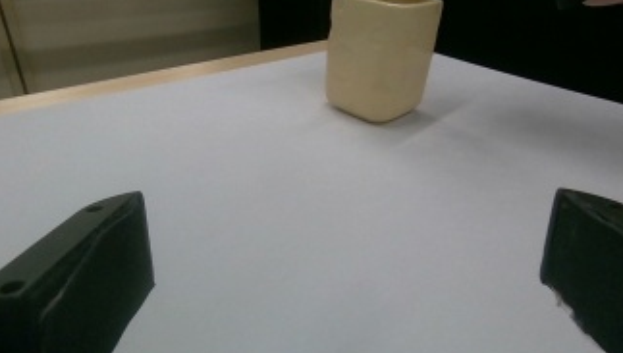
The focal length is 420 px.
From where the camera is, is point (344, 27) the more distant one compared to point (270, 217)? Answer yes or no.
Yes.

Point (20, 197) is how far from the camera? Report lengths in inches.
10.4 inches.

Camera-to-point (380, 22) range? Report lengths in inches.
13.9 inches.

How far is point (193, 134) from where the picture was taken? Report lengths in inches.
14.1 inches.

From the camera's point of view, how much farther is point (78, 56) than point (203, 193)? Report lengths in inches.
42.6 inches.

